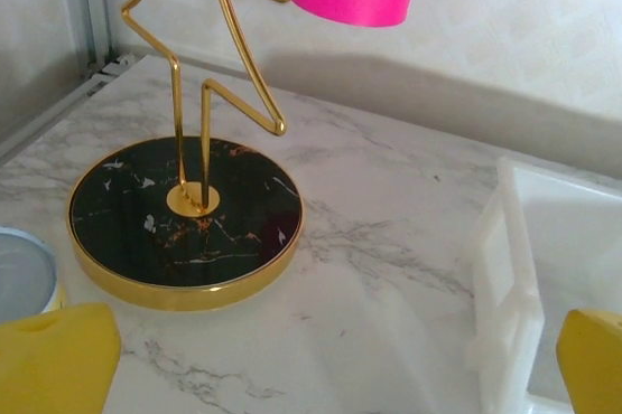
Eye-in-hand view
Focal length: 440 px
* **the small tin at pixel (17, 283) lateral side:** Left.
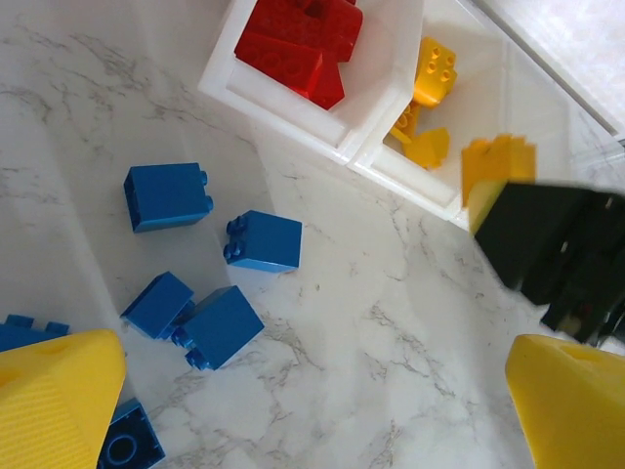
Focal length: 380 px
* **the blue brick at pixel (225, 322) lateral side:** Left.
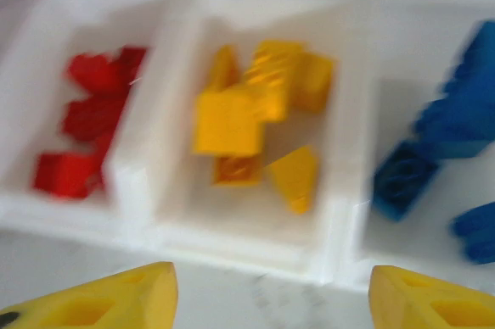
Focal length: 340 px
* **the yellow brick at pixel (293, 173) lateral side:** Right.
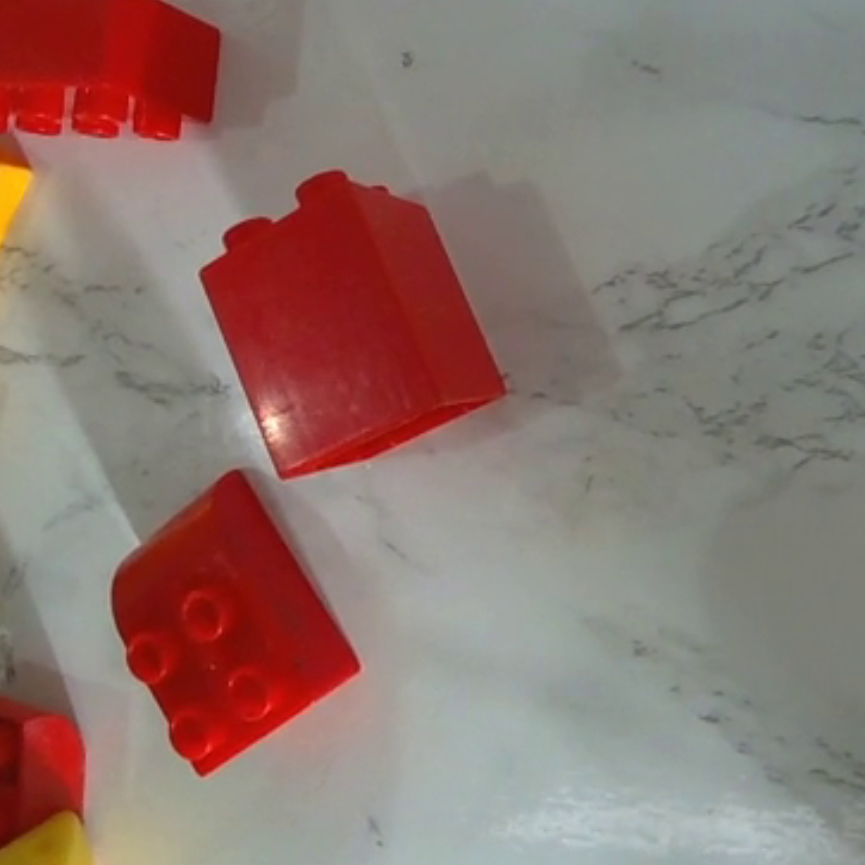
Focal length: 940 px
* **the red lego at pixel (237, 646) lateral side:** Left.
